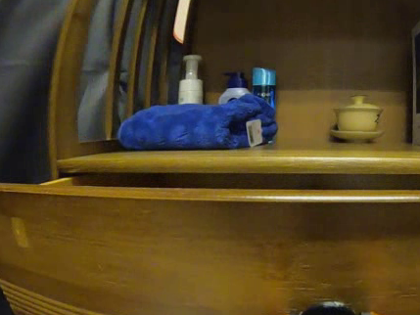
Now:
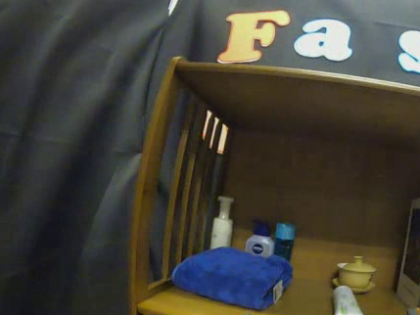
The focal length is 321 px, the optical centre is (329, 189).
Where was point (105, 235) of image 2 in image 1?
hidden
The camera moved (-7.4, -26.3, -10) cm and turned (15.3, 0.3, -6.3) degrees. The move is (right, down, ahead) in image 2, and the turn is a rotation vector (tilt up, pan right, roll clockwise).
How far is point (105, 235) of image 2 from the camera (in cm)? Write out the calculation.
Match in image 1: hidden, so can't triangulate
Depth by eye ≈ 87.0 cm
